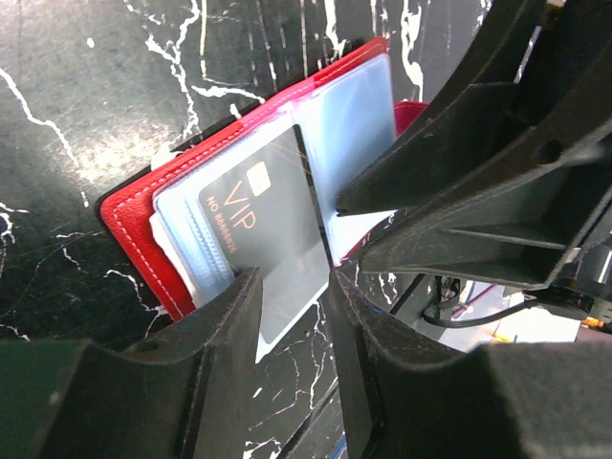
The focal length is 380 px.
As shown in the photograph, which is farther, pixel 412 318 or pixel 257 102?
pixel 412 318

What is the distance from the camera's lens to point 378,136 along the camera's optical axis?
198mm

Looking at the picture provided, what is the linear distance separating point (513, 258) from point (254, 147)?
123mm

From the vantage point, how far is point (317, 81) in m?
0.162

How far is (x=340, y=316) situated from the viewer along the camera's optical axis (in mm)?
106

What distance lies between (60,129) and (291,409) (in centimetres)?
19.9

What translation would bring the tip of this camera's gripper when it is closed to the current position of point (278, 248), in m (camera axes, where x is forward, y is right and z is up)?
(0.015, -0.007, 0.011)

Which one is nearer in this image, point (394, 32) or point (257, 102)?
point (257, 102)

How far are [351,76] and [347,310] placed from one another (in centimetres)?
11.6

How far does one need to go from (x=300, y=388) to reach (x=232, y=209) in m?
0.143

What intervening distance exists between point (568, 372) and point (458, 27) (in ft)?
0.972

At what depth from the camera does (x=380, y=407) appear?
0.061 meters

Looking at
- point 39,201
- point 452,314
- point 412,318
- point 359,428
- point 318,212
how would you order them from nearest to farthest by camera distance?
point 359,428 < point 39,201 < point 318,212 < point 412,318 < point 452,314

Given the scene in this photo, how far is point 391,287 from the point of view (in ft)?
0.973

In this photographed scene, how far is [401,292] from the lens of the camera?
0.316 meters

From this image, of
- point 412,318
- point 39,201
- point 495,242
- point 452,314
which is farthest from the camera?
point 452,314

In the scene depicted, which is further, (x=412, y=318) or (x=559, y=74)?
(x=412, y=318)

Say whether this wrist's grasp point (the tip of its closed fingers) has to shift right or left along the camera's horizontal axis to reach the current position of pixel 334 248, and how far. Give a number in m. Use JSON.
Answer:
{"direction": "right", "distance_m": 0.021}

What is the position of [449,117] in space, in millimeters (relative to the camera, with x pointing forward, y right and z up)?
(170, 69, 53)

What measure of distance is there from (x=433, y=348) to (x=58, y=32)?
116 mm

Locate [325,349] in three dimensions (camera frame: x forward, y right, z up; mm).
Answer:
(243, 17, -76)

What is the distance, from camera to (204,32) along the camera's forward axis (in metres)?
0.123

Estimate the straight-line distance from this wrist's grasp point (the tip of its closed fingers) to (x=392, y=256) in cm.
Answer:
4.2

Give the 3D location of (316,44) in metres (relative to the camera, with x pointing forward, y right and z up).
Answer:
(0.163, 0.007, 0.082)

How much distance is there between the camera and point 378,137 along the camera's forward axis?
0.199 meters

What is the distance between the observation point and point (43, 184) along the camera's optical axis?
100mm

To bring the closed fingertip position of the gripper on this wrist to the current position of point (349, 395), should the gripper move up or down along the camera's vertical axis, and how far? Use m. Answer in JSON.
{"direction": "down", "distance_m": 0.022}
